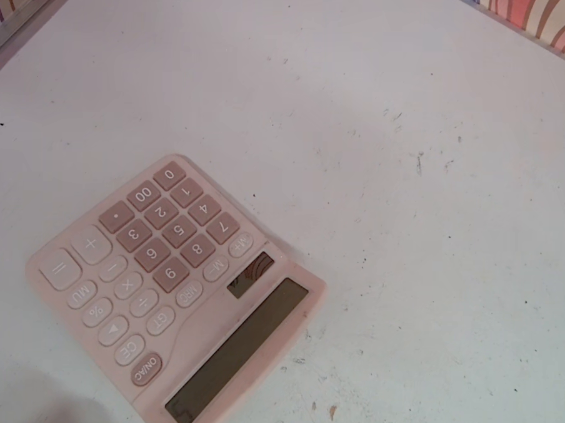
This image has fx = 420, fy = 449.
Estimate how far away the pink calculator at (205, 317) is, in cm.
25.4
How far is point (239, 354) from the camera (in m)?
0.229
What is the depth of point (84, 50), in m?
0.319
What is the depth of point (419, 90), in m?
0.382
